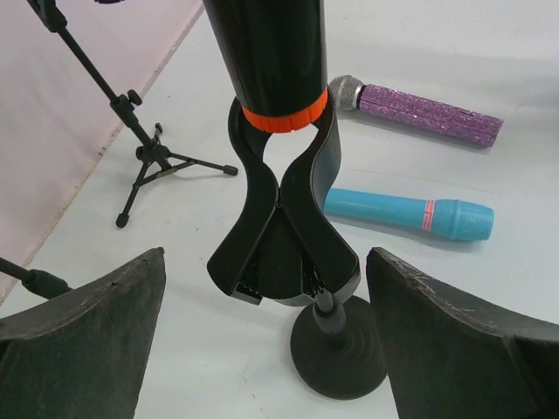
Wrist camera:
Ignoring left-right and up-down, how far ahead of the fingers along the approach axis is the turquoise microphone seen at <458, 220>?
(A) 37.6 centimeters (B) 7.9 centimeters (C) 3.6 centimeters (D) 17.2 centimeters
(D) 17.2 centimeters
Measured only along the gripper's pointing direction, how far away from the fingertips is the purple microphone seen at <388, 104>?
(A) 36.9 centimeters (B) 69.3 centimeters
(A) 36.9 centimeters
The purple microphone seen at <388, 104> sideways from the fingers: how far?
(A) 16.9 centimeters left (B) 16.9 centimeters right
(B) 16.9 centimeters right
